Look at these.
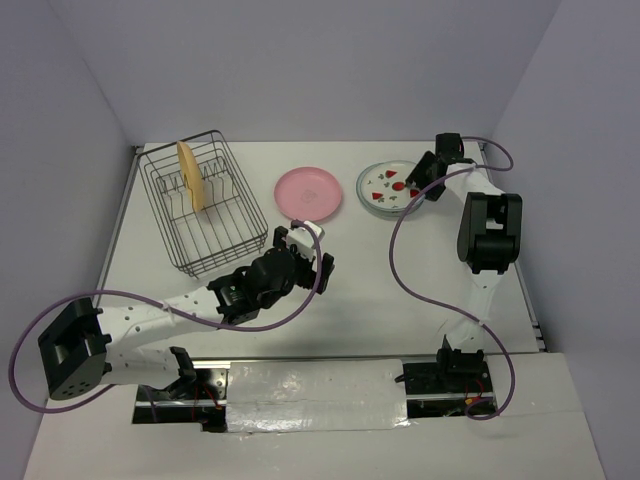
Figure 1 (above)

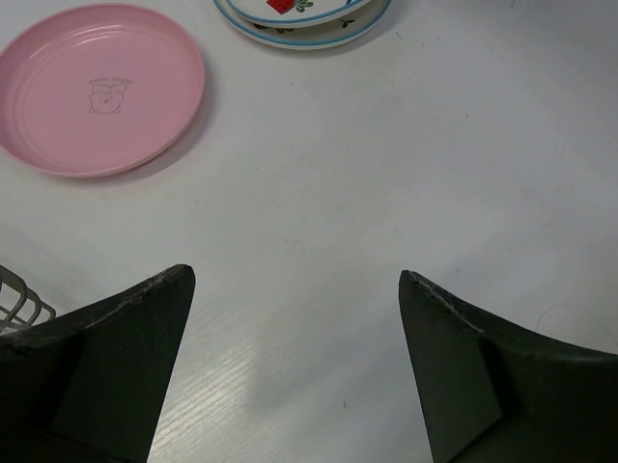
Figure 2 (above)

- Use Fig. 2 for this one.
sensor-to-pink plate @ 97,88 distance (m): 0.371
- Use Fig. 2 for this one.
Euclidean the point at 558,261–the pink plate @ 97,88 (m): 0.462
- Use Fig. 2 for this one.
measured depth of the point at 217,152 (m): 0.355
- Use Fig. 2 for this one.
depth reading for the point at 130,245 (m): 0.321
